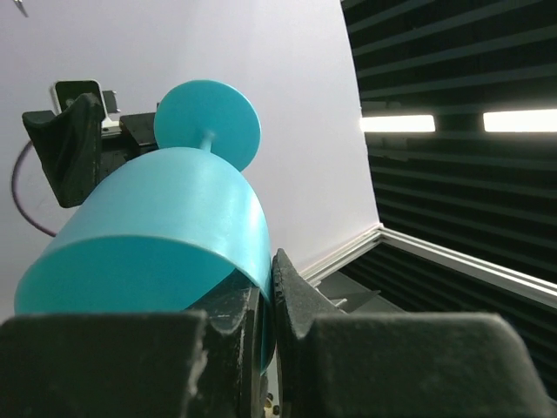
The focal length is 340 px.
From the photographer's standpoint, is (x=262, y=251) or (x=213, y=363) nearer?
(x=213, y=363)

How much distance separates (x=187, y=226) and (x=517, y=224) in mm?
2868

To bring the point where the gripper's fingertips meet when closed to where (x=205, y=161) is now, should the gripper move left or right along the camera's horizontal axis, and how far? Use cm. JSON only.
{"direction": "left", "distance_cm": 2.5}

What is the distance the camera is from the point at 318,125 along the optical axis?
2.859 ft

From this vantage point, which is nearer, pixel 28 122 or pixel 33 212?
pixel 28 122

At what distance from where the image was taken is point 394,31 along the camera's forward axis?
7.914ft

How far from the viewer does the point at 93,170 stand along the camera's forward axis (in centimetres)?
23.8

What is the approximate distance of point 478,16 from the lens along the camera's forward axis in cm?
190.2

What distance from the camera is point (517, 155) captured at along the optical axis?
2102 millimetres

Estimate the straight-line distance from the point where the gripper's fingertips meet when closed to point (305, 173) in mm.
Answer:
750

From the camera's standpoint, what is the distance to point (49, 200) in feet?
2.129

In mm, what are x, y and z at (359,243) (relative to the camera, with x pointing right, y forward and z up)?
(255, 1006, -95)

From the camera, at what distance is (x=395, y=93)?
2639mm

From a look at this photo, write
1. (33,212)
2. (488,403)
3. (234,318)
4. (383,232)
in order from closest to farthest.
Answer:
1. (488,403)
2. (234,318)
3. (33,212)
4. (383,232)

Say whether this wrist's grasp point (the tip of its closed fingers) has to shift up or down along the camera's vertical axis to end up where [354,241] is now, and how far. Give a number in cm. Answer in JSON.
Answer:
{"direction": "down", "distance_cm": 7.1}

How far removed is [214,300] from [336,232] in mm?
918

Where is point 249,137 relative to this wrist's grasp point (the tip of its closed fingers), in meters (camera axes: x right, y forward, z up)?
(-0.014, 0.084, 0.069)

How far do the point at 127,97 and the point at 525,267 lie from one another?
9.204ft

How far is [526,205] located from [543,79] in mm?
827

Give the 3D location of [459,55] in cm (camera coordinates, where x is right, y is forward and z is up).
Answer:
(116.1, 208.7, 96.3)

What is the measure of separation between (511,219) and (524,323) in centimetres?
86.6

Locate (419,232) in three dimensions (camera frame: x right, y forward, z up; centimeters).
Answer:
(136.7, 315.1, -19.4)

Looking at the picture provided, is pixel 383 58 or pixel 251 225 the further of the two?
pixel 383 58

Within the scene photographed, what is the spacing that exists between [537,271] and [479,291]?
21.80 inches

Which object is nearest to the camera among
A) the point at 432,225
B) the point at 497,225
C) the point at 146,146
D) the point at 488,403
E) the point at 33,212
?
the point at 488,403

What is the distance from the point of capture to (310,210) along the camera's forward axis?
92.0 cm

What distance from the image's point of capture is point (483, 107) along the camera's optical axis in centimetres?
211.4
